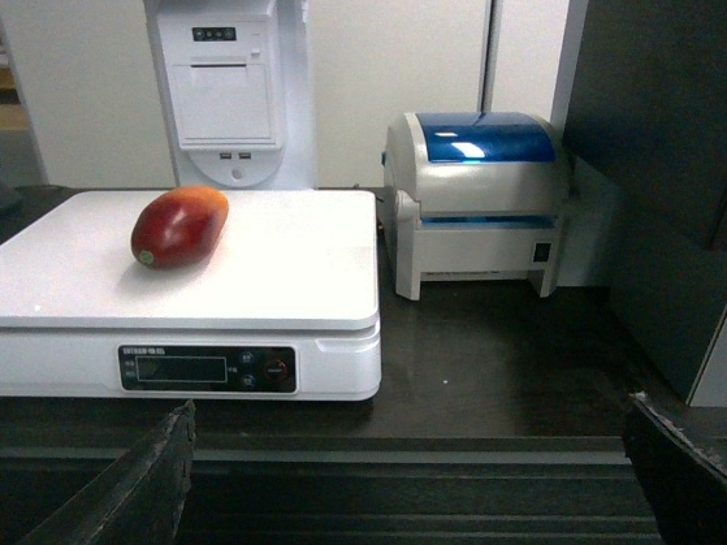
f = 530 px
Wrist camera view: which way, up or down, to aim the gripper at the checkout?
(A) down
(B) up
A
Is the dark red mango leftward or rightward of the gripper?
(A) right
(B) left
B
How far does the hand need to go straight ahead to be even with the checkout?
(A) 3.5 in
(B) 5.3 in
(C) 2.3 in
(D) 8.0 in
D
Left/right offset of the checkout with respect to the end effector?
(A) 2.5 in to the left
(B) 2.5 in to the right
B
